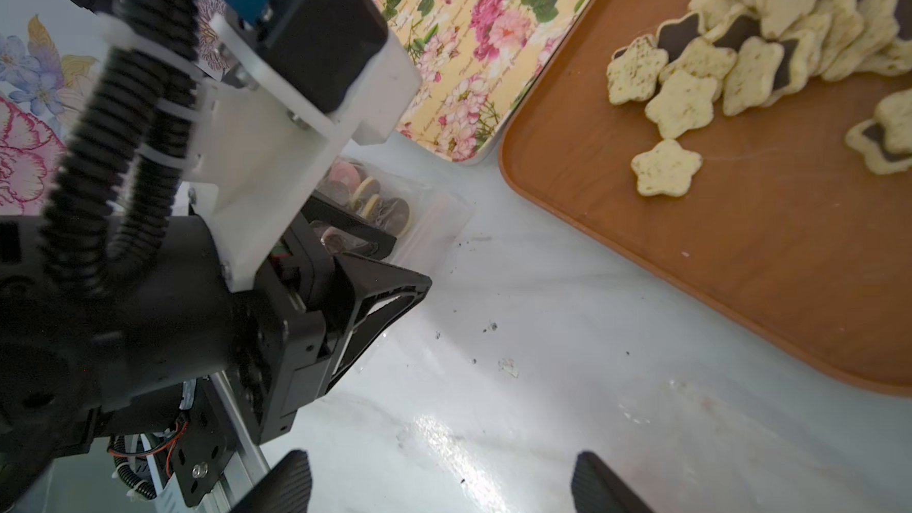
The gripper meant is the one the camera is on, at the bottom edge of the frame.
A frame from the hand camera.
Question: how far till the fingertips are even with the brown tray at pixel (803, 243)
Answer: 8.1 cm.

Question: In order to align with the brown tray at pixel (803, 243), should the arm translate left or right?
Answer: Right.

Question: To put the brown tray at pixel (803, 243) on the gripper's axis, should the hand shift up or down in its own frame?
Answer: Up.

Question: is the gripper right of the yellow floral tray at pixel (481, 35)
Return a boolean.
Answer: False

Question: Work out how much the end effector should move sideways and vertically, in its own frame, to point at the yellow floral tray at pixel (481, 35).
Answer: Right: 2.9 cm / up: 12.8 cm.

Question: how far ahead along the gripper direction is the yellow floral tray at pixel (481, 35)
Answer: 26.3 cm.

